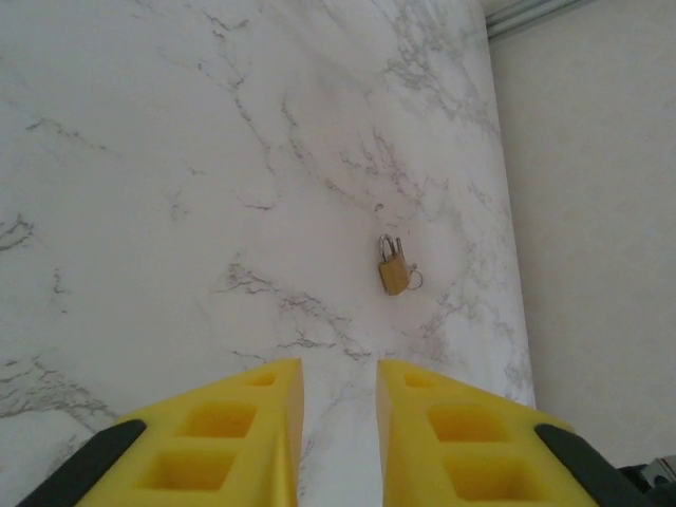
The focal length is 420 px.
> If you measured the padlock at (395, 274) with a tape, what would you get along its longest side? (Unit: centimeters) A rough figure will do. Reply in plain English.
It's about 4 cm long.
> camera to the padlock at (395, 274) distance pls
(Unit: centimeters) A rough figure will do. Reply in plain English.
It's roughly 30 cm from the lens.
